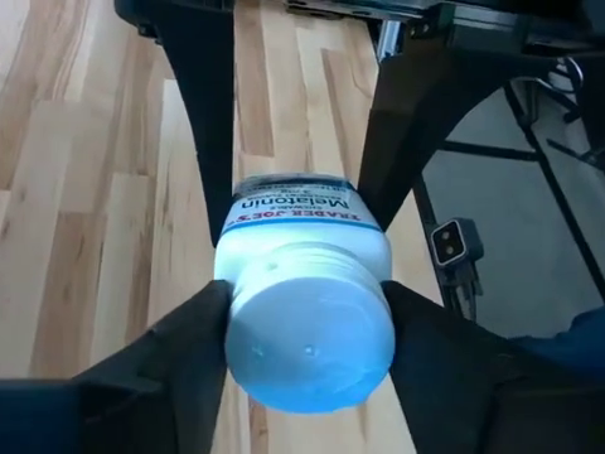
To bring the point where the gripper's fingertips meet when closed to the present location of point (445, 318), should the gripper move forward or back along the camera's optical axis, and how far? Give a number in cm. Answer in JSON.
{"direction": "back", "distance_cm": 2.6}

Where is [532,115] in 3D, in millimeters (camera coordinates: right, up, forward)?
(1226, 597, 2262)

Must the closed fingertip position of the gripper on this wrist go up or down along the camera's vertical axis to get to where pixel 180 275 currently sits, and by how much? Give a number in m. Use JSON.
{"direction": "down", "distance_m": 0.026}

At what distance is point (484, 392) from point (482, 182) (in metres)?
1.997

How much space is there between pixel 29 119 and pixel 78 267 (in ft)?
0.585

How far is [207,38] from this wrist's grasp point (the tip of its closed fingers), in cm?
7.8

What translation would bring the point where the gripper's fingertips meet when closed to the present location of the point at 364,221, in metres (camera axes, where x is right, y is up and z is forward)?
(0.015, 0.021, 0.005)

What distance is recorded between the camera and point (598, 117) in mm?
2246

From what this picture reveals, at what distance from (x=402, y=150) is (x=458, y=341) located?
2.89 inches

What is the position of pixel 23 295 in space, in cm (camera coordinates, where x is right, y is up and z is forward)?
(-23.7, -5.8, 32.7)

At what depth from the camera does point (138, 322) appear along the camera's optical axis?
350 mm

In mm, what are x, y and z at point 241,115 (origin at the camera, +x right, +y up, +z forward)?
(-76, 138, 501)

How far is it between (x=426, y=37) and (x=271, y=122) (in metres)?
0.397

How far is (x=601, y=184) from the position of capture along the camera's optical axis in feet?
7.164

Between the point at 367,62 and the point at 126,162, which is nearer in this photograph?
the point at 126,162

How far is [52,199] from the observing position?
37.4 centimetres

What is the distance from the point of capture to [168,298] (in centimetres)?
36.9

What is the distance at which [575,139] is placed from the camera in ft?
7.559

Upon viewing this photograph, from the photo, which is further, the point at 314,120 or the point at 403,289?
the point at 314,120

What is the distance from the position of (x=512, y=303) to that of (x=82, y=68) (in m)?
1.629

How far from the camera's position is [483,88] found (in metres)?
0.129

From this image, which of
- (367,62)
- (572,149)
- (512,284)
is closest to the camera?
(367,62)

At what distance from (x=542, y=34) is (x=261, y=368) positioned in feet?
0.404

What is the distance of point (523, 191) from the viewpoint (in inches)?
77.05

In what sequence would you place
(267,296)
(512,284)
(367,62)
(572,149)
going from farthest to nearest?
(572,149), (512,284), (367,62), (267,296)

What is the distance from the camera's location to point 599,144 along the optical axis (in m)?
2.242

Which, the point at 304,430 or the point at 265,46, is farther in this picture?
the point at 265,46
